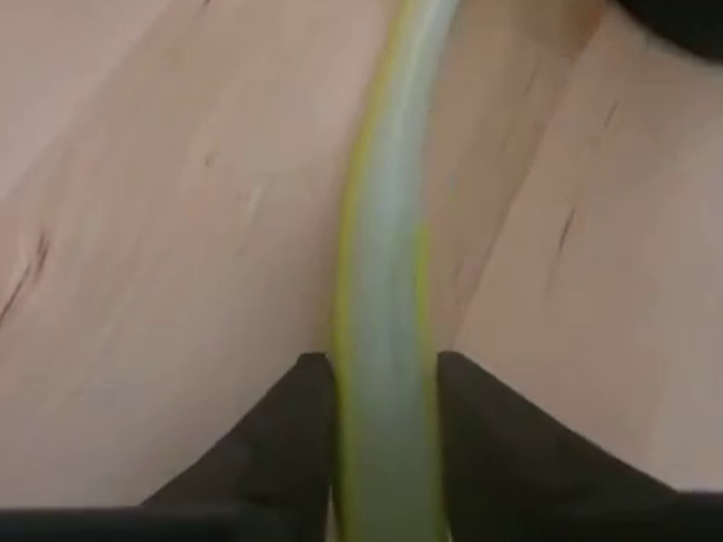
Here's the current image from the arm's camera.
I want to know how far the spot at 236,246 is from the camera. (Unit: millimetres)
125
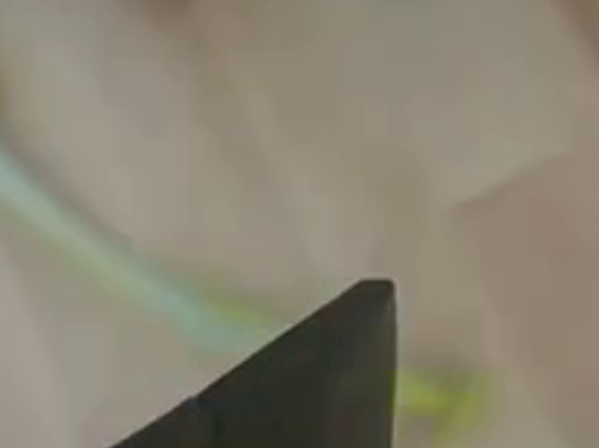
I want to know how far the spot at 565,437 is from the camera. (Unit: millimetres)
289
